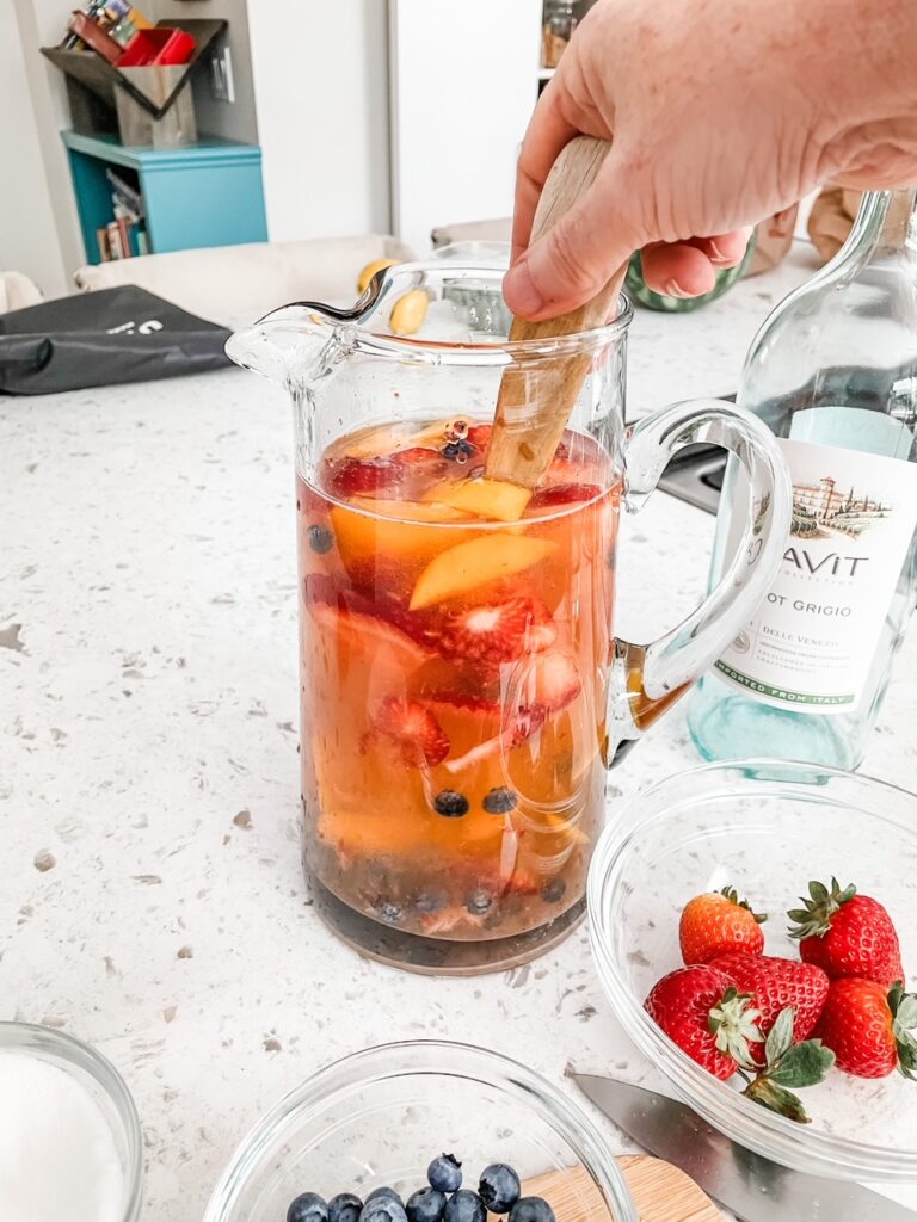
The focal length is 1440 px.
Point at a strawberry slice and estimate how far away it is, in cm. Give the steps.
Position in the image: (367, 616)
Opposite edges: (302, 582), (435, 654)
Apparent size = √((435 - 302)² + (654 - 582)²) = 151 px
Real size ≈ 4.9 cm
Depth = focal length × real size / apparent size = 1440 × 4.9 / 151 = 46.7 cm
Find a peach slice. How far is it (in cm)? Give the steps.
Position in the image: (477, 566)
Opposite edges: (413, 590), (549, 539)
Apparent size = √((549 - 413)² + (590 - 539)²) = 145 px
Real size ≈ 4.6 cm
Depth = focal length × real size / apparent size = 1440 × 4.6 / 145 = 45.7 cm
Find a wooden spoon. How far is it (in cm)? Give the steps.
Position in the image: (558, 375)
Opposite edges: (521, 486), (590, 136)
Apparent size = √((590 - 521)² + (486 - 136)²) = 357 px
Real size ≈ 11.4 cm
Depth = focal length × real size / apparent size = 1440 × 11.4 / 357 = 46.0 cm
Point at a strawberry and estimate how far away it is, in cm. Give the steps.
Position in the image: (737, 1037)
Opposite edges: (657, 983), (813, 1084)
Apparent size = √((813 - 657)² + (1084 - 983)²) = 186 px
Real size ≈ 6.0 cm
Depth = focal length × real size / apparent size = 1440 × 6.0 / 186 = 46.5 cm
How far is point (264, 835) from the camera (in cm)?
57.7
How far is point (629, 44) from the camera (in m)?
0.428
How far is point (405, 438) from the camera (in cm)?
49.7
